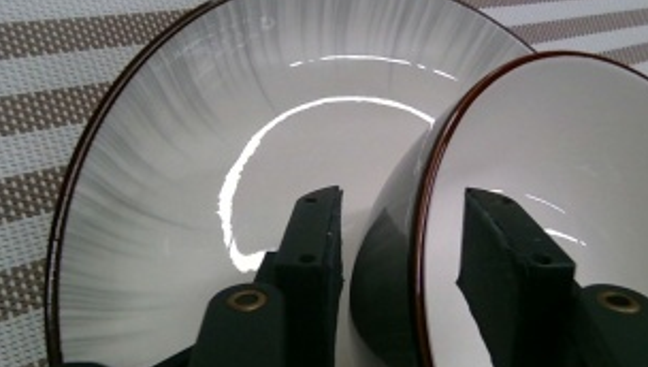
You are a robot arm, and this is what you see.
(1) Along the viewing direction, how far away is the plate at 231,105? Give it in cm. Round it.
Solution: Somewhere near 14 cm.
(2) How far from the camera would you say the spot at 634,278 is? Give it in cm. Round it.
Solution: I'd estimate 16 cm.
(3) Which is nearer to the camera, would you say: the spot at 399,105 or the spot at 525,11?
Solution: The spot at 399,105 is nearer the lens.
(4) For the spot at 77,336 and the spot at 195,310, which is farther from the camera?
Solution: The spot at 195,310 lies farther out.
